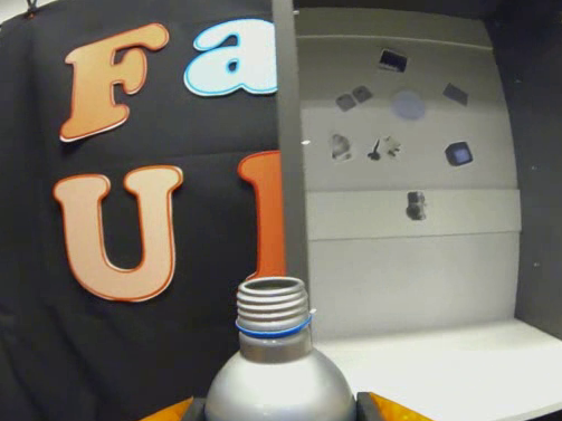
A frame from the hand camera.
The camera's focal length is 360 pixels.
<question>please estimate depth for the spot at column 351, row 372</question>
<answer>approx. 35.8cm</answer>
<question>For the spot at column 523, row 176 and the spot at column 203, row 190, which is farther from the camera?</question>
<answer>the spot at column 203, row 190</answer>
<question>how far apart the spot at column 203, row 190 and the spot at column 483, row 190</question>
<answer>approx. 49.8cm</answer>
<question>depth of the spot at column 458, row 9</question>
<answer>approx. 48.3cm</answer>
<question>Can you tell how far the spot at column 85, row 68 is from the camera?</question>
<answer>approx. 72.0cm</answer>
